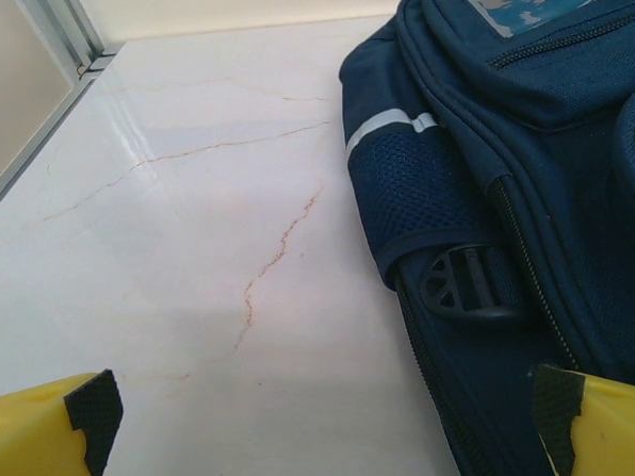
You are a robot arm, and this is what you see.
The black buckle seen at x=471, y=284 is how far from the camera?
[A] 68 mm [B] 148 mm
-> B
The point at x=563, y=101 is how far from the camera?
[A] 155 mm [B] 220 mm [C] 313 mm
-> A
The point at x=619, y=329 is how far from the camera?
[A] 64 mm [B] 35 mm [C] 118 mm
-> C
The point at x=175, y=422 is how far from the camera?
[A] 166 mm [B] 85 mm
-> A
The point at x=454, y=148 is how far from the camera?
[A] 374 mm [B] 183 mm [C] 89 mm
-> B
